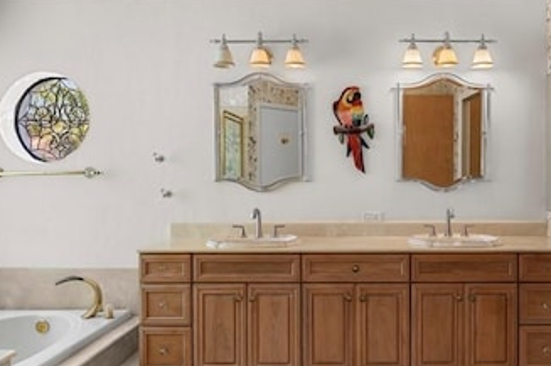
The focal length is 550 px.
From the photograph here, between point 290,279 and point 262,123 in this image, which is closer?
point 290,279

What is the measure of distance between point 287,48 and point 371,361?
7.51 feet

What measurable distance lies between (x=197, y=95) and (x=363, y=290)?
6.20ft

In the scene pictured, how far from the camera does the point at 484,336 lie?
3285 mm

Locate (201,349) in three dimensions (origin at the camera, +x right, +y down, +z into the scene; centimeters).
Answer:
(-44, 104, 352)

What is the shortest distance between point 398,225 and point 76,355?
7.33 ft

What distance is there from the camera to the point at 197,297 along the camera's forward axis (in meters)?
3.52

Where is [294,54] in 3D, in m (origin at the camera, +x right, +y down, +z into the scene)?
(0.15, -0.92, 3.91)

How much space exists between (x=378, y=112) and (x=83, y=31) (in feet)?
7.37

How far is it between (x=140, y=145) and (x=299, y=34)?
4.70ft

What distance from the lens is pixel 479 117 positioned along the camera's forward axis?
3.86 metres

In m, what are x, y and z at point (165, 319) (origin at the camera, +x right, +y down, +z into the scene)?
(-0.66, 0.85, 3.54)

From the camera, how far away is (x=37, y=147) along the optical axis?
432 centimetres

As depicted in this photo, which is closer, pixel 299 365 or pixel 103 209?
pixel 299 365

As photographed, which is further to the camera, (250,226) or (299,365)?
(250,226)

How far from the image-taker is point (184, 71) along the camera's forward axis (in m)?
4.16

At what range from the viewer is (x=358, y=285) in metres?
3.40

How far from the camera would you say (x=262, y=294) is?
347cm

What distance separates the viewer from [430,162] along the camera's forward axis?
3910mm

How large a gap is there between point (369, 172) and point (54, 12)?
259 cm

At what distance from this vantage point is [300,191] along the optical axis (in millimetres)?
4057
